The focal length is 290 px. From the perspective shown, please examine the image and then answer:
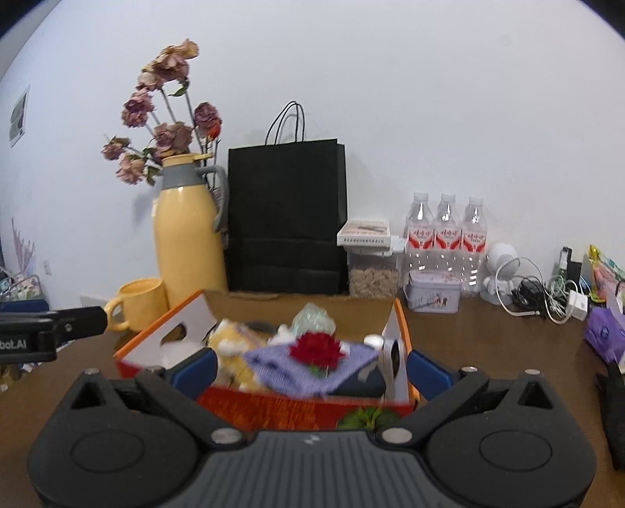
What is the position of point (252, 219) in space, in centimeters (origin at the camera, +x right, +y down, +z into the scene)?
(-13.0, -13.5, 60.9)

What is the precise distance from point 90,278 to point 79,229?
0.22 meters

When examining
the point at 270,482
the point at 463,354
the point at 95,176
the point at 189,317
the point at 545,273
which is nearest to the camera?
the point at 270,482

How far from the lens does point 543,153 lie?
1.561 feet

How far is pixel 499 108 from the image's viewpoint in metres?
0.47

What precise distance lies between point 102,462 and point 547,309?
709 mm

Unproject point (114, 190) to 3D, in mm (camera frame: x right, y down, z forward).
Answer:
(-705, -325, 815)

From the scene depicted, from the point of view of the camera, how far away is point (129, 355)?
0.966 feet

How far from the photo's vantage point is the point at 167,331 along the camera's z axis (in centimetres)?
37.4

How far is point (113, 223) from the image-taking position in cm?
86.0

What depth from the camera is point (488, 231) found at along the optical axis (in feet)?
1.90

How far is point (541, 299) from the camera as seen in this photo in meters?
0.50

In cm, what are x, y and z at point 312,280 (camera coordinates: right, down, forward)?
(-0.2, -0.2, 60.2)

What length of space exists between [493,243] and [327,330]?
1.534 feet

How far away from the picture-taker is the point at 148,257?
0.86 m

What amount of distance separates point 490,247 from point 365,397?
52.2cm

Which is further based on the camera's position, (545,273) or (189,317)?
(545,273)

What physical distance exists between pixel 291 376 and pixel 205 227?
1.203ft

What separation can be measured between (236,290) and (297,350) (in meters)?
0.41

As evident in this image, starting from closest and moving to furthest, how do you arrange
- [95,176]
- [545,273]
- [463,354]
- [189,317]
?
[463,354], [189,317], [545,273], [95,176]

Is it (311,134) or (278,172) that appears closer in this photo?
(278,172)

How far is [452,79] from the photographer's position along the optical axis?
48.4 cm

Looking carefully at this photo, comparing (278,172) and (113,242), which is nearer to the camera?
(278,172)
